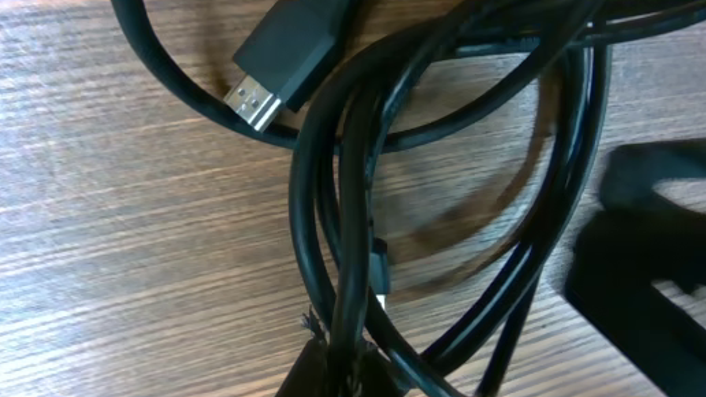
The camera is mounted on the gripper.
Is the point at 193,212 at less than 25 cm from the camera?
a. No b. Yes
b
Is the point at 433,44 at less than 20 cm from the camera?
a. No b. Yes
b
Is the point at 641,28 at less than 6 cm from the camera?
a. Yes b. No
b
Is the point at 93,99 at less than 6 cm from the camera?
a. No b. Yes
a
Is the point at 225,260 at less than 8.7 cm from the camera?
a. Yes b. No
b
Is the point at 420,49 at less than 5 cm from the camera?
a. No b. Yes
a
